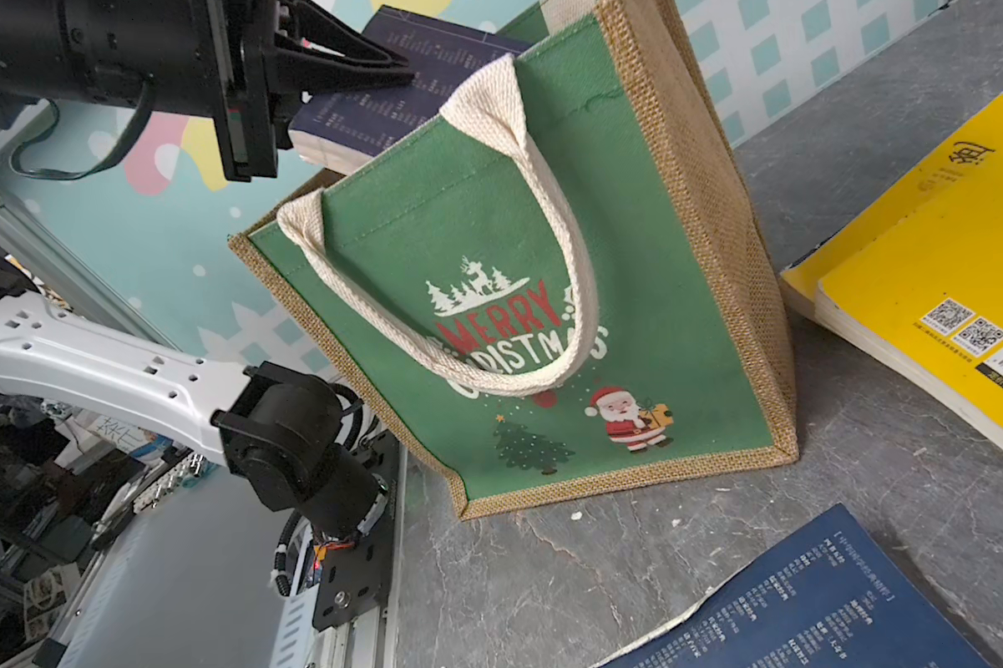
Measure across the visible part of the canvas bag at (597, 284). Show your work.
Actual span ≈ 24.8 cm
Edge pixels: (450, 100), (745, 468)
Span in pixels = √((745 - 450)² + (468 - 100)²) = 472 px
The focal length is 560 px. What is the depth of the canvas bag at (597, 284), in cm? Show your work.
Distance = focal length × actual span / span in pixels = 560 × 24.8 / 472 = 29.4 cm
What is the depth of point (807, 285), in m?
0.360
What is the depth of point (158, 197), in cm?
63.1
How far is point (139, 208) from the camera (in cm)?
63.4
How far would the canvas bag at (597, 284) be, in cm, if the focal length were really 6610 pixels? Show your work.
Distance = focal length × actual span / span in pixels = 6610 × 24.8 / 472 = 347.3 cm
